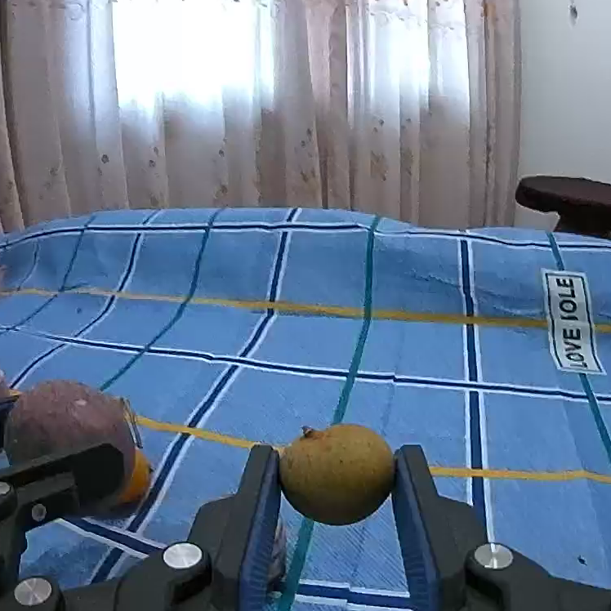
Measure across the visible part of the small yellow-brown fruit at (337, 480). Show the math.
Actual span ≈ 2.3 cm
Endpoints: (334, 425), (340, 524)
Apparent span = √((340 - 334)² + (524 - 425)²) = 99 px
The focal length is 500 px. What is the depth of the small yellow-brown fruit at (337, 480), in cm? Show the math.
Distance = focal length · actual span / apparent span = 500 · 2.3 / 99 = 11.6 cm
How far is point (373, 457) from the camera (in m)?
0.110
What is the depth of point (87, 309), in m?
0.419
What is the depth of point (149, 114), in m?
1.119
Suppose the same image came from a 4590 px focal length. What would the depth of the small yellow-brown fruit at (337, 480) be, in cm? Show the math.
Distance = focal length · actual span / apparent span = 4590 · 2.3 / 99 = 106.6 cm
